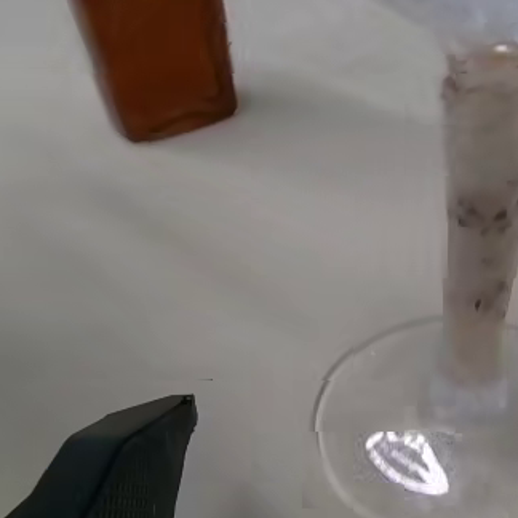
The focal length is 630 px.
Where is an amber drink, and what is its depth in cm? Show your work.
Pixel: (154, 51)
Edges: (90, 58), (228, 38)
Size in the image = √((228 - 90)² + (58 - 38)²) = 139 px
Actual size ≈ 5.6 cm
Depth = focal length × actual size / size in the image = 630 × 5.6 / 139 = 25.4 cm
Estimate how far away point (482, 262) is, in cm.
9.9
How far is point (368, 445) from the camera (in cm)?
13.7
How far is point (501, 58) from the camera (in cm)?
7.8
